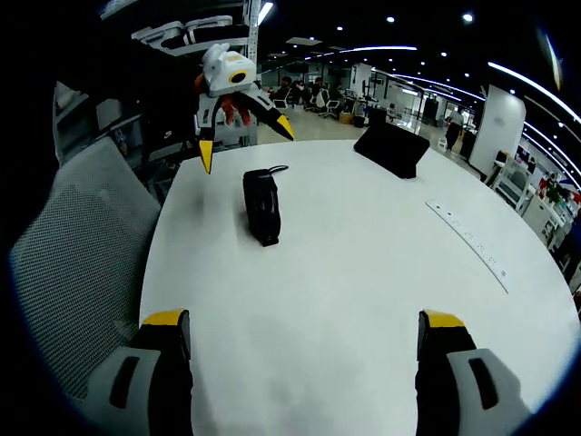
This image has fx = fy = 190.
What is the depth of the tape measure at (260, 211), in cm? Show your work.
Physical size ≈ 10.2 cm
Opposite edges: (257, 239), (266, 169)
Apparent size = √((266 − 257)² + (239 − 169)²) = 71 px
Depth = focal length × physical size ÷ apparent size = 190 × 10.2 ÷ 71 = 27.3 cm
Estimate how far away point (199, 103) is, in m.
0.23
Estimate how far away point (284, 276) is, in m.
0.24
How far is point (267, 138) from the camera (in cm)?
315.5
